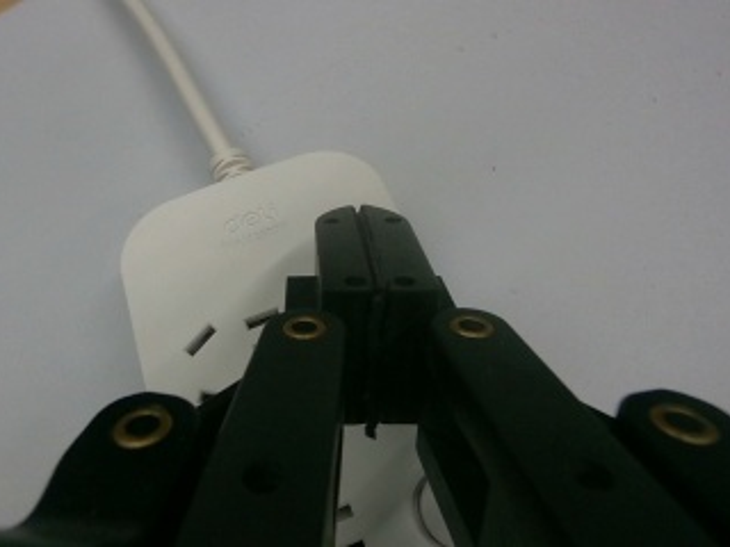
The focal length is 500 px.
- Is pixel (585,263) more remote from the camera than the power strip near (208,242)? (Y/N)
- Y
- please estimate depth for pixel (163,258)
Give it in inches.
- 4.6 in
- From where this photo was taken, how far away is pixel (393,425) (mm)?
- 87 mm
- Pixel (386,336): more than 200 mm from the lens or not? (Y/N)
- N
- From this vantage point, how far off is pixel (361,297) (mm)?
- 83 mm
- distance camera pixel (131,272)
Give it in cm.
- 11.5 cm
